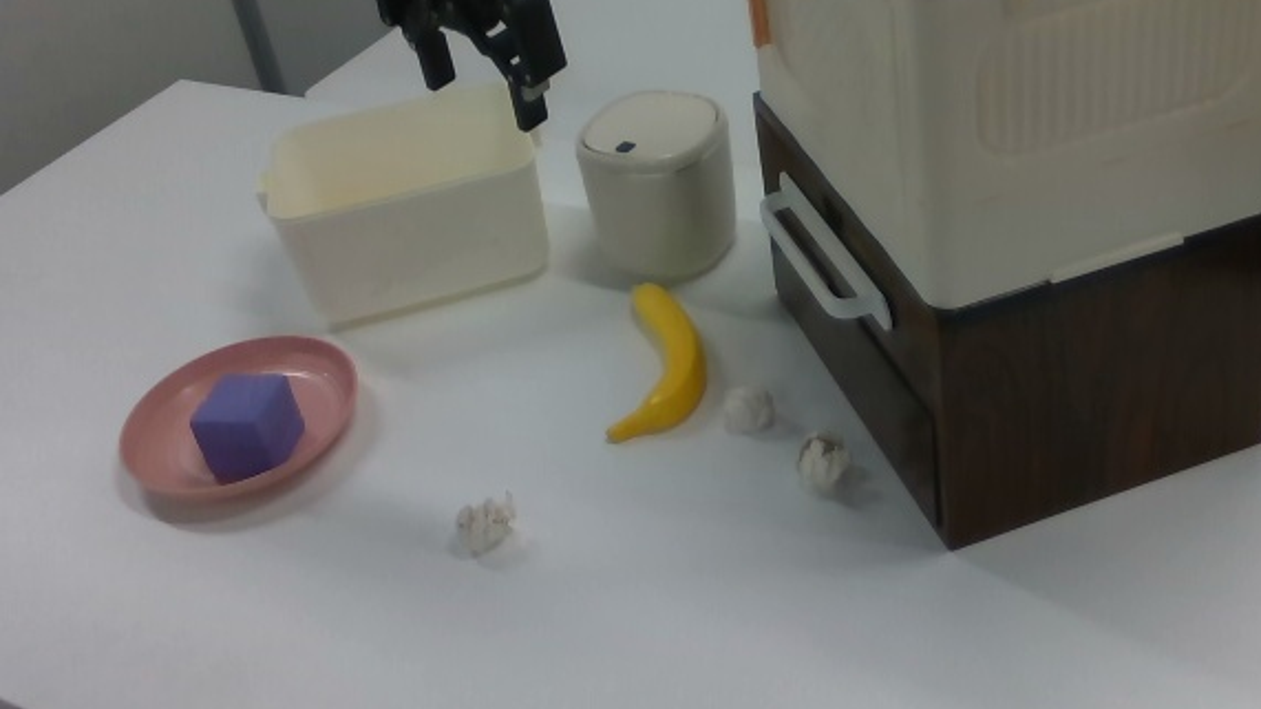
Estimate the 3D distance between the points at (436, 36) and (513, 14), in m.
0.126
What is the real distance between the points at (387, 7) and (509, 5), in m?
0.134
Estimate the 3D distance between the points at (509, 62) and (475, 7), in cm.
3.9
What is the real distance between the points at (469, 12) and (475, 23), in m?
0.008
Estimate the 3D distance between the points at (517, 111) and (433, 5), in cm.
8.5
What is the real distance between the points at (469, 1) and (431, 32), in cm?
8.7
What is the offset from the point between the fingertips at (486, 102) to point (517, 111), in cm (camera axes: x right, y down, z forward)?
2.7, 1.0, -4.2
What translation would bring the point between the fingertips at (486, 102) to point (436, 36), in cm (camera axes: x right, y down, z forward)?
-3.5, -4.5, 0.5
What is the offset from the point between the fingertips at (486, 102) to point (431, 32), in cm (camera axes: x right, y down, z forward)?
-3.7, -4.7, 0.1
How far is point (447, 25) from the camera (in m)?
0.852
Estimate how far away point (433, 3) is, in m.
0.847
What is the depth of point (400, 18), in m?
0.894
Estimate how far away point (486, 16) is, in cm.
82.1
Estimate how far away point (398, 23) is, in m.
0.895
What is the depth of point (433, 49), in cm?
90.2
